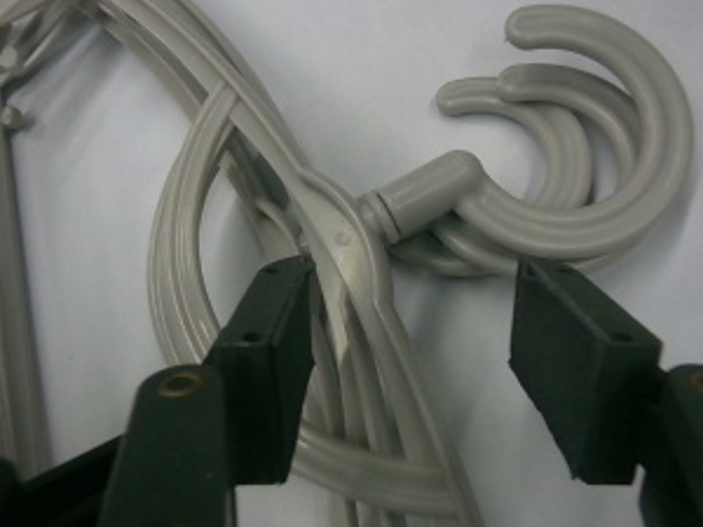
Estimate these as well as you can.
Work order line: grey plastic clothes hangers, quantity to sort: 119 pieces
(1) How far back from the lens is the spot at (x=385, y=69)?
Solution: 6.6 in
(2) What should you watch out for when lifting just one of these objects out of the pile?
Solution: It may snag on the others, so lift slowly
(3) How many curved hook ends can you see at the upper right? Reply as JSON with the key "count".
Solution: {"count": 3}
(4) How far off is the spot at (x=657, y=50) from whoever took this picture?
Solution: 5.2 in
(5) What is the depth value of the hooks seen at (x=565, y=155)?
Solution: 5.3 in
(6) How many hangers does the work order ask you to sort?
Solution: 119 pieces
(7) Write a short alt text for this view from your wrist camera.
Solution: Pile of grey plastic hangers between dark gripper fingers
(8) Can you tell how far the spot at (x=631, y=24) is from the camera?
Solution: 5.9 in
